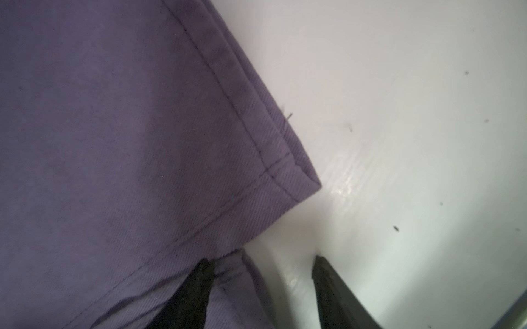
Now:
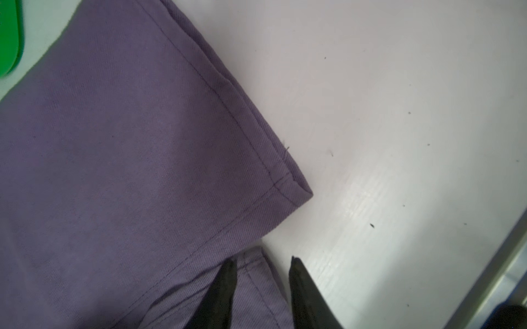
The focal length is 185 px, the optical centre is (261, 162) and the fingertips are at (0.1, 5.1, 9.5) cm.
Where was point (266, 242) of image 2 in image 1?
[251, 249]
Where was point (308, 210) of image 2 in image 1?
[312, 207]
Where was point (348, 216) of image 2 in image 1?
[366, 215]
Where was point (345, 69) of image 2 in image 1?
out of view
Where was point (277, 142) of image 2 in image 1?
[273, 108]
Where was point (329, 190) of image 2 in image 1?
[344, 179]
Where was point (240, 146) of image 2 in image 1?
[218, 110]
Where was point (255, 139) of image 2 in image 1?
[240, 101]
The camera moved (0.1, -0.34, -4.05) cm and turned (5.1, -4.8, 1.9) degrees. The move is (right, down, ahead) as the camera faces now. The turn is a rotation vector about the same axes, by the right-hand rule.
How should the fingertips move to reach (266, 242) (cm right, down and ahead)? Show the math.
In image 1: (251, 249)
Lens distortion: small
Corrected for the turn = (251, 249) rotated by (-5.1, 4.8, -1.9) degrees = (270, 270)
Shift in y = 270 − 242 = 28 px
Pixels from centre = 270 − 162 = 108 px
Depth = (focal length × move down − pixels from centre × move ahead) / shift = (185 × (-0.34) − 108 × (-4.05)) / 28 = (-62.9 − (-437.4)) / 28 = 374.5 / 28 = 13.4 cm
Right of the camera ≈ 0.4 cm
Down from the camera ≈ 5.4 cm
From the fingertips = (right, down, depth) − fingertips = (0.4, 5.4, 13.4) − (0.1, 5.1, 9.5) = (0.3, 0.3, 3.9) cm
Would the fingertips close on that exact spot? no
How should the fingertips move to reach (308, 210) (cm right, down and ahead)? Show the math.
In image 1: (312, 207)
Lens distortion: small
Corrected for the turn = (312, 207) rotated by (-5.1, 4.8, -1.9) degrees = (333, 224)
Shift in x = 333 − 308 = 25 px
Pixels from centre = 333 − 261 = 72 px
Depth = (focal length × move right − pixels from centre × move ahead) / shift = (185 × 0.1 − 72 × (-4.05)) / 25 = (18.5 − (-291.6)) / 25 = 310.1 / 25 = 12.4 cm
Right of the camera ≈ 3.2 cm
Down from the camera ≈ 3.0 cm
From the fingertips = (right, down, depth) − fingertips = (3.2, 3.0, 12.4) − (0.1, 5.1, 9.5) = (3.1, -2.1, 2.9) cm
Would the fingertips close on that exact spot? no
